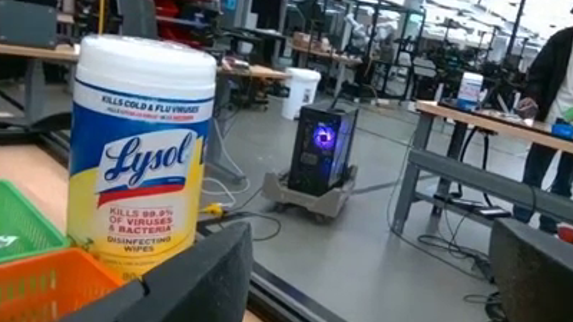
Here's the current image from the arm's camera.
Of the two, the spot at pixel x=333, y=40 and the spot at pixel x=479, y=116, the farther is the spot at pixel x=333, y=40.
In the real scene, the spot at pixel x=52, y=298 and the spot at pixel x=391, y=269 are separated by 215 centimeters, point to point.
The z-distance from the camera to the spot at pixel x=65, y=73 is 409 centimeters.
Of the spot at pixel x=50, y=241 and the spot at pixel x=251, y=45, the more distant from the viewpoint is the spot at pixel x=251, y=45.
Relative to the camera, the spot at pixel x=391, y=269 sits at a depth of 233 centimeters.
